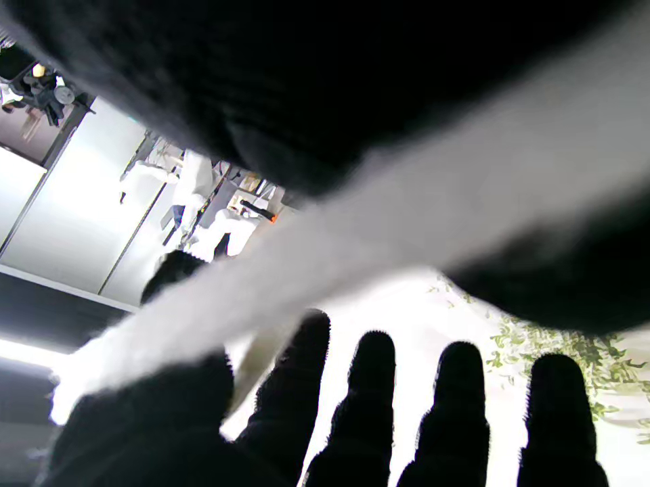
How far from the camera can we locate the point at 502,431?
14.77 inches

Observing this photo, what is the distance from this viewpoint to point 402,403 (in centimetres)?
47.1

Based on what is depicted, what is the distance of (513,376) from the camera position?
39.4 cm

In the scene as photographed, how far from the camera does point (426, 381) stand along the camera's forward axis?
46.4 cm

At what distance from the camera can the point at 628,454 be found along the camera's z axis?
29.5 centimetres

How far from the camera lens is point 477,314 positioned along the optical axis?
0.462 meters

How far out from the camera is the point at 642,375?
314 millimetres

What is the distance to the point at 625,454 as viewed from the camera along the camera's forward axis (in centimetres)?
29.7
